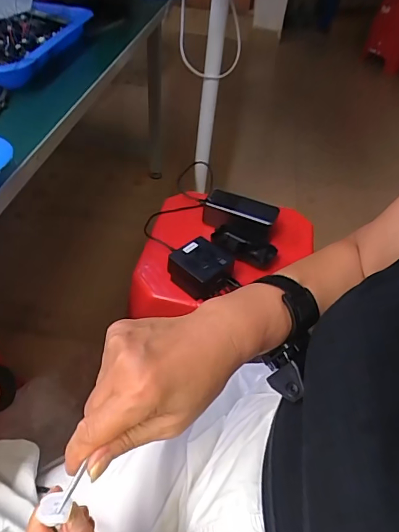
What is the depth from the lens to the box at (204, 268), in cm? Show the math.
Opposite edges: (176, 249), (223, 288)
Real size across the line of sight ~ 9.3 cm
Size in pixels = sqrt((223 - 176)**2 + (288 - 249)**2) = 61 px
Focal length ~ 400 px
Distance from the camera = focal length * real size / size in pixels = 400 * 9.3 / 61 = 61.0 cm
